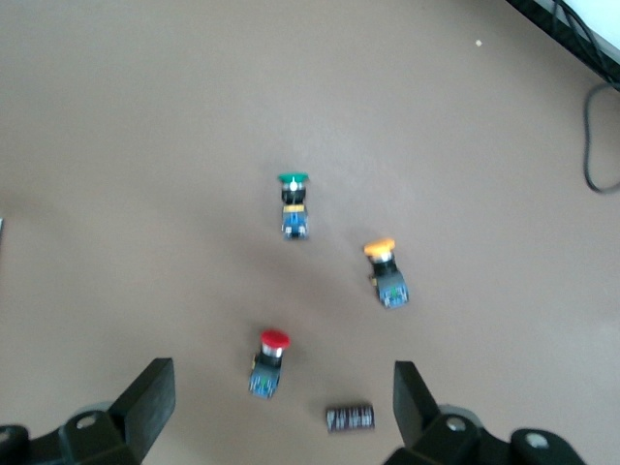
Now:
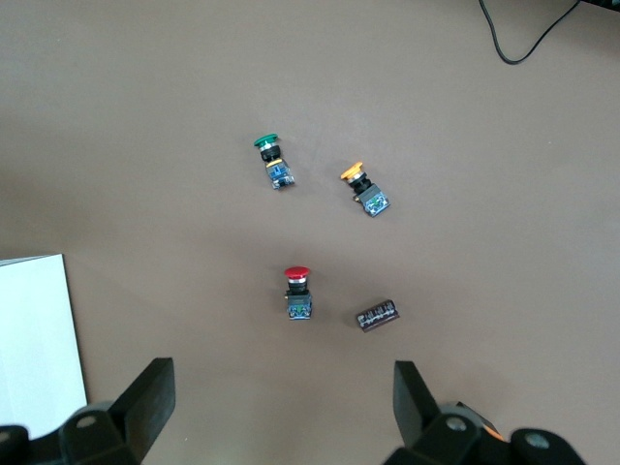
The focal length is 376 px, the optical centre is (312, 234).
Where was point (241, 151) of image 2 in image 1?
[260, 178]
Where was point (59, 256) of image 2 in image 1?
[1, 219]
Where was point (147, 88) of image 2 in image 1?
[176, 66]
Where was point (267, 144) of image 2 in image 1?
[293, 183]
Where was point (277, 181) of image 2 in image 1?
[290, 229]
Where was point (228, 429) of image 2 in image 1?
out of view
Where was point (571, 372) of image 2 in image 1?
out of view
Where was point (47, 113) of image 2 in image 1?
[45, 51]
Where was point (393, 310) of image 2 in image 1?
[371, 418]
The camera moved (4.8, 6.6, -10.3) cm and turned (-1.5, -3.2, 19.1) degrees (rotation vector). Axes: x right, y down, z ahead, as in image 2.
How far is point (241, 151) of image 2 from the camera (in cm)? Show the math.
Same point in image 1: (260, 178)
Lens distortion: small
Corrected for the turn = (260, 178) rotated by (1.5, 3.2, -19.1) degrees = (264, 185)
Parallax in y = 185 − 151 = 34 px
Pixels from centre = 185 − 234 = -49 px
Depth = (focal length × move down − pixels from centre × move ahead) ÷ parallax = (376 × 6.6 − (-49) × (-10.3)) ÷ 34 = (2481.6 − 504.7) ÷ 34 = 1976.9 ÷ 34 = 58.1 cm
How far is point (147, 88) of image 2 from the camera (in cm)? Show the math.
Same point in image 1: (176, 66)
Lens distortion: small
Corrected for the turn = (176, 66) rotated by (1.5, 3.2, -19.1) degrees = (150, 108)
Parallax in y = 108 − 88 = 20 px
Pixels from centre = 108 − 234 = -126 px
Depth = (focal length × move down − pixels from centre × move ahead) ÷ parallax = (376 × 6.6 − (-126) × (-10.3)) ÷ 20 = (2481.6 − 1297.8) ÷ 20 = 1183.8 ÷ 20 = 59.2 cm
